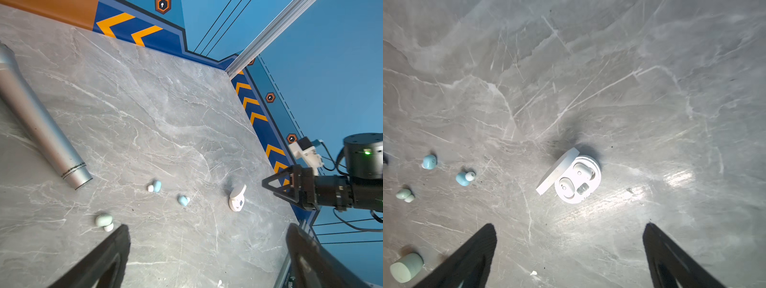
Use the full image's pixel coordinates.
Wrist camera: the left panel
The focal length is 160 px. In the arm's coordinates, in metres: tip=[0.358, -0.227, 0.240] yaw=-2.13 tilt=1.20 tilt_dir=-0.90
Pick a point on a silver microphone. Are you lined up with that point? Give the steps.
Silver microphone: pixel (34, 117)
Spot straight below the gripper: (106, 251)
Error right in the picture ~ -0.141 m
Error up in the picture ~ 0.140 m
Picture right, in the arm's axes = (cos(yaw), sin(yaw)) = (cos(-2.13), sin(-2.13)) = (-0.531, -0.848)
Picture up, in the arm's axes = (-sin(yaw), cos(yaw)) = (0.848, -0.531)
Move = error right * picture right + error up * picture up = -0.141 * (-0.531, -0.848) + 0.140 * (0.848, -0.531) = (0.194, 0.045) m
New position = tip + move = (0.358, -0.227) + (0.194, 0.045) = (0.552, -0.182) m
Distance to move = sqrt(0.194**2 + 0.045**2) = 0.199 m
Lined up (within 0.02 m)? 0.199 >= 0.02, so no
